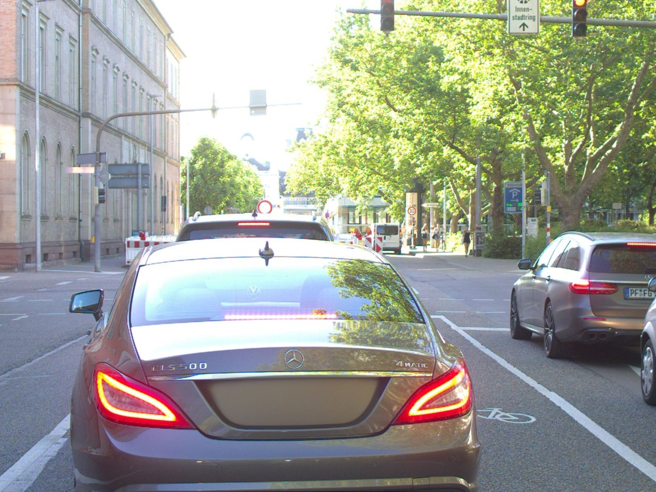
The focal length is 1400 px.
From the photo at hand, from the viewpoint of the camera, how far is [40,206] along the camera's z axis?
46.8 metres

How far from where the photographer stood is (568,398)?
41.0 ft

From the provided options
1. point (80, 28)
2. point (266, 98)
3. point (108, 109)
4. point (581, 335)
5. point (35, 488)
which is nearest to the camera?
point (35, 488)

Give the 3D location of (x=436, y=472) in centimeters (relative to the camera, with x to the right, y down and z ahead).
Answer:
(44, 92, 574)

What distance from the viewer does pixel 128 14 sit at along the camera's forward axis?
6567cm

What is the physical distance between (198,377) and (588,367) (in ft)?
34.0

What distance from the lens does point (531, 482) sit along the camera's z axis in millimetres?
8391

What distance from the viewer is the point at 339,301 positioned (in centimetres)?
640

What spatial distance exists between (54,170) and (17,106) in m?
5.73

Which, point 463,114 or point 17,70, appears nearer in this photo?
point 17,70

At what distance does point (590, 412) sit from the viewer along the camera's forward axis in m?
11.6

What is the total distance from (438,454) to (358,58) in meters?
65.0

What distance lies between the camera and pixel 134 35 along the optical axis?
66810 mm

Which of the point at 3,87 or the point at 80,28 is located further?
the point at 80,28

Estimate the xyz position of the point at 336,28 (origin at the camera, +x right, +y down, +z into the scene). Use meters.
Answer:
(0.43, -10.95, 71.02)

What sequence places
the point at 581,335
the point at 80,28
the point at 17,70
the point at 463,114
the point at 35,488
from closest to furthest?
the point at 35,488 → the point at 581,335 → the point at 17,70 → the point at 80,28 → the point at 463,114

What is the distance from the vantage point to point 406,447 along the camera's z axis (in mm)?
5791

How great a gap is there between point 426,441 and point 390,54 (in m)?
65.6

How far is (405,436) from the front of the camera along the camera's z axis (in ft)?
18.8

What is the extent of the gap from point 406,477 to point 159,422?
1029mm

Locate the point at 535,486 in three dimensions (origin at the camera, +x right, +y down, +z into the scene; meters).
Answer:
(1.22, 1.41, 8.29)

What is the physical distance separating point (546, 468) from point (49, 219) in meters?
37.1

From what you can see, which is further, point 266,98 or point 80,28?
point 80,28
